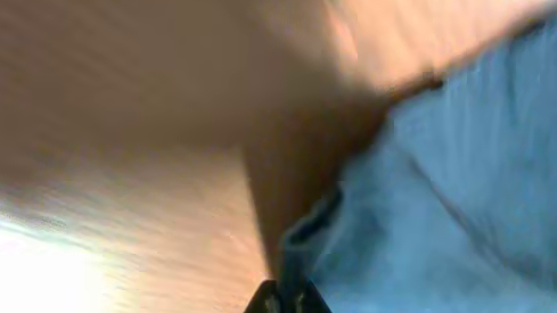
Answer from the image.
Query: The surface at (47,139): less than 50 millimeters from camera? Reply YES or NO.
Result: NO
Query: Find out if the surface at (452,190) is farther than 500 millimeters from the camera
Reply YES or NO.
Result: NO
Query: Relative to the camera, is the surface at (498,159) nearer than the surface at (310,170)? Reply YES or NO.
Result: NO
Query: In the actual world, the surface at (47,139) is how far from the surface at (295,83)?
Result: around 79 millimeters
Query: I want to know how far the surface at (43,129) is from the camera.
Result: around 95 millimeters
